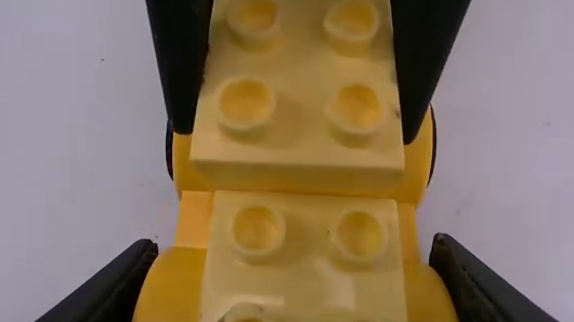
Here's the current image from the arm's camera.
Distance from the claw tips to the yellow blocks at [301, 82] is estimated at 4.6 cm.
